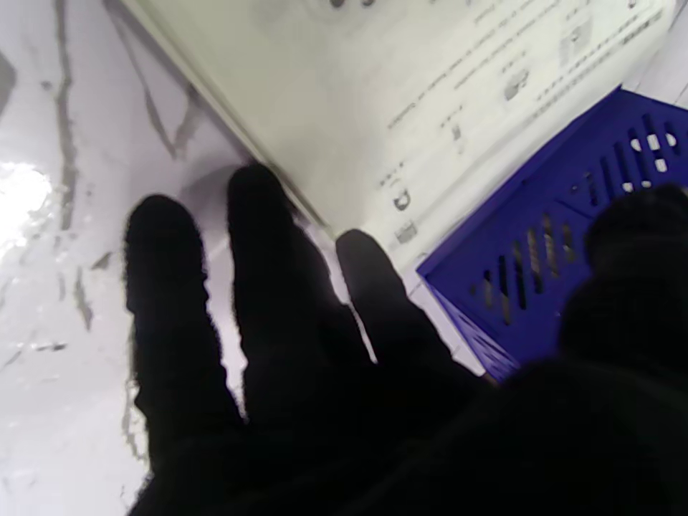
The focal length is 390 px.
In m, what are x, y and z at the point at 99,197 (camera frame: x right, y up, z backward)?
(-0.063, 0.016, -0.101)

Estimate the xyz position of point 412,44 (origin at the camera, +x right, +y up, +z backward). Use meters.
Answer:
(0.024, 0.074, -0.135)

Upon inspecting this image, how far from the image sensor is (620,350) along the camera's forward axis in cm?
6.0

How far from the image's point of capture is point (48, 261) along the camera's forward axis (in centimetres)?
10.1

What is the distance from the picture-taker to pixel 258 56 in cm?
10.6

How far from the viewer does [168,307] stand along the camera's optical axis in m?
0.095

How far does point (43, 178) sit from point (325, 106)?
8.0 cm

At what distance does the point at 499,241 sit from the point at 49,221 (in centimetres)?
20.5

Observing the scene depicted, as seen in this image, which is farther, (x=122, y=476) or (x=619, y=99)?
(x=619, y=99)

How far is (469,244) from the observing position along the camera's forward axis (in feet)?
0.743

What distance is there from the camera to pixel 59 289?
10.6 centimetres

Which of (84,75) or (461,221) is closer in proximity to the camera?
(84,75)

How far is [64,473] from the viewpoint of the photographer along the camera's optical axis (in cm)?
14.0

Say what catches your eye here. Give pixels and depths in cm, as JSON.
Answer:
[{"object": "booklet", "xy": [404, 94], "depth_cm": 14.5}]

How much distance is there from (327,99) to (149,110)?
0.054 metres

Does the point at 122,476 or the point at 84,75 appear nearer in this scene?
the point at 84,75

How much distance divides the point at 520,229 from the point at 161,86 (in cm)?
19.4

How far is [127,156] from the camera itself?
10.0cm
